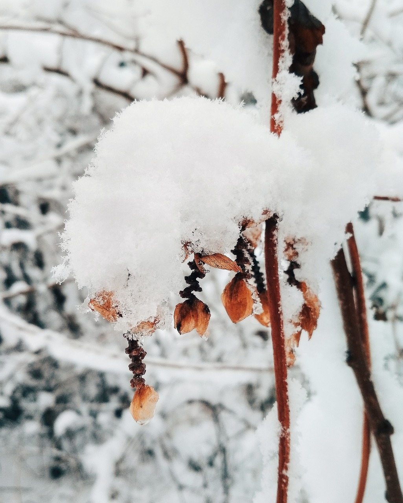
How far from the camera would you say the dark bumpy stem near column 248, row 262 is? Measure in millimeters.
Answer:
That's 108 millimeters.
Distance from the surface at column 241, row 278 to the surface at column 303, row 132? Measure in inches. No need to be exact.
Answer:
2 inches or so.
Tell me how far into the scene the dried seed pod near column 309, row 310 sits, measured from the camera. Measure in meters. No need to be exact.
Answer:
0.13 meters or so.
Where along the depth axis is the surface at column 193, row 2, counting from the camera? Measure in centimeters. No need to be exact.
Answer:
Its depth is about 16 centimeters.
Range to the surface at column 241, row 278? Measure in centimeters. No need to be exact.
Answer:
The surface at column 241, row 278 sits about 11 centimeters away.
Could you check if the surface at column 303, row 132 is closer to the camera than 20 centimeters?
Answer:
yes
